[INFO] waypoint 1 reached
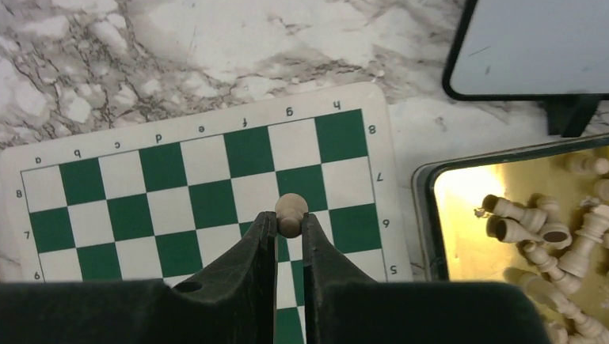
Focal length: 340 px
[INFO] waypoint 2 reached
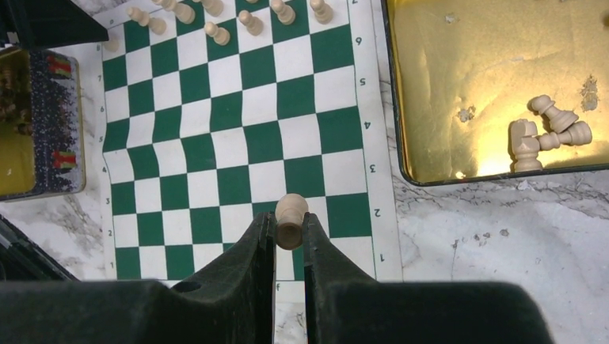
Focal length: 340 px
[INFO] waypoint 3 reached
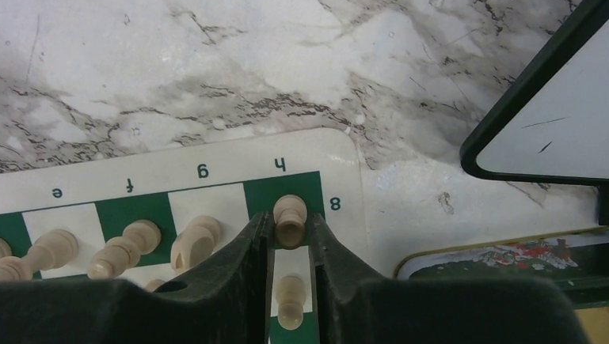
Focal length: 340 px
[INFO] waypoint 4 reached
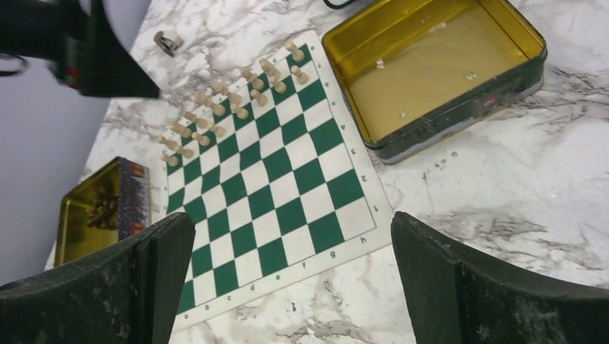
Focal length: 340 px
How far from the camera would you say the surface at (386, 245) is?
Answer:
13.5 in
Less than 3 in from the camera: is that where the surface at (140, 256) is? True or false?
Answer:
false
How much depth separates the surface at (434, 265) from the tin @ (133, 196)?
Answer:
17.4 in
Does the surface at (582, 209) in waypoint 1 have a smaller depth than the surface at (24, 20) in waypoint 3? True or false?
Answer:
false
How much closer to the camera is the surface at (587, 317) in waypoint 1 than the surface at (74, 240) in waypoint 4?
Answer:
13.6 in
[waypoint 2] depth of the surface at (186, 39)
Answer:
14.2 in
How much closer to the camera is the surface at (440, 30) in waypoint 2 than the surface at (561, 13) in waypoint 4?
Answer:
2.5 in
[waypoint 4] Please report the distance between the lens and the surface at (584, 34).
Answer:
12.4 in
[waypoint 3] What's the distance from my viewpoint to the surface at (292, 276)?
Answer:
6.9 in
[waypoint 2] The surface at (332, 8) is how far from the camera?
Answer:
12.0 in
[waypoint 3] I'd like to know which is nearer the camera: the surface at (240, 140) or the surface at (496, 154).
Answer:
the surface at (496, 154)
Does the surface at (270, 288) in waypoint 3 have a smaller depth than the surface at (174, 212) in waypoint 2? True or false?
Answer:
true
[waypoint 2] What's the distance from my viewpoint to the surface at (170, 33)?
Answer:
14.5 in
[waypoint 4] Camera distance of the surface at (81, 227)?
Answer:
24.3 in
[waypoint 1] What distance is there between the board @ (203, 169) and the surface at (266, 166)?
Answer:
2.0 in
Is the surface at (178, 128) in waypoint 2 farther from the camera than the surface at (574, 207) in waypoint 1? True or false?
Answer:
true
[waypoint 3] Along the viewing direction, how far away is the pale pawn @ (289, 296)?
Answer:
6.5 in
